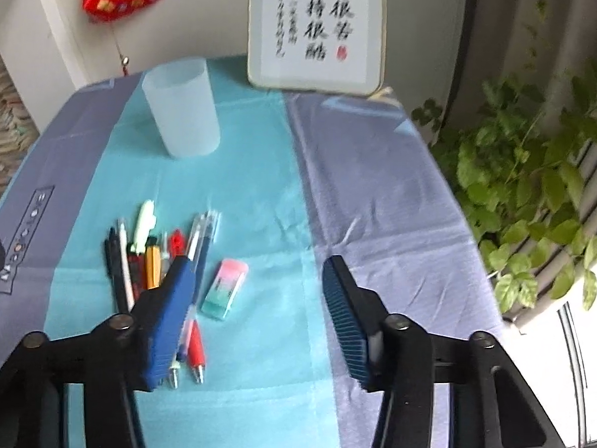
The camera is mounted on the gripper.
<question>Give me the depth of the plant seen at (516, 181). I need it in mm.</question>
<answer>412mm</answer>
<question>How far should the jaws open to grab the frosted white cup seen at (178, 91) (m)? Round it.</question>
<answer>0.07m</answer>
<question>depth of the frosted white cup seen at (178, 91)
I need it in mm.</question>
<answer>285mm</answer>
